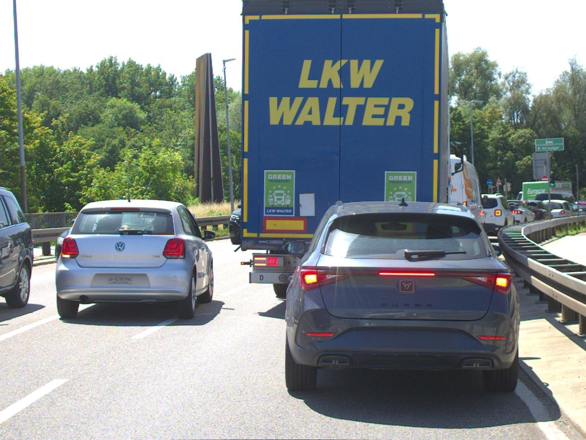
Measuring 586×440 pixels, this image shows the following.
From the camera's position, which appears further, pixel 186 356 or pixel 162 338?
pixel 162 338

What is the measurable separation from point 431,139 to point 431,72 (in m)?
0.84

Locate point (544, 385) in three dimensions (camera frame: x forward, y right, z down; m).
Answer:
(9.69, 1.94, 1.27)

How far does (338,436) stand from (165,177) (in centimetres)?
4149

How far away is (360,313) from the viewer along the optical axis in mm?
8542

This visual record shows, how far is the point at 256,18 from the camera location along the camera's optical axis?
1613 cm

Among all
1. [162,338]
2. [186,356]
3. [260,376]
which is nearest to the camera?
[260,376]

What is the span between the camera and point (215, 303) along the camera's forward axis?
17529mm

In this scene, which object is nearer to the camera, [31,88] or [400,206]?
[400,206]

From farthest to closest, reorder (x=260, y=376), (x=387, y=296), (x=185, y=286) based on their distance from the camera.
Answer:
(x=185, y=286) > (x=260, y=376) > (x=387, y=296)

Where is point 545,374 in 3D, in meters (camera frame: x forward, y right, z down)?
(10.30, 2.07, 1.25)

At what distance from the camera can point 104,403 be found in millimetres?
8964

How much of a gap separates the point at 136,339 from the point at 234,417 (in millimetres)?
4608

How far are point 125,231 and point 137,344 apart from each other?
2.31 m

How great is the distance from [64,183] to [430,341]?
143ft

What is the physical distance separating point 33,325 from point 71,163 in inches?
1481

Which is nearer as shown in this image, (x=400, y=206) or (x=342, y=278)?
(x=342, y=278)

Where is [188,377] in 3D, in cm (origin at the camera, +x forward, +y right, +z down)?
(1038, -87, 129)

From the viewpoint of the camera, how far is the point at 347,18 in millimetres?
15952

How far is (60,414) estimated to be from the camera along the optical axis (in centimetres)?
856

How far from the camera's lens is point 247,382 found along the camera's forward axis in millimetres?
10014

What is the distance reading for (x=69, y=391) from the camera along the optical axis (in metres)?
9.46

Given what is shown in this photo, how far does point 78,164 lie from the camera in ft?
164
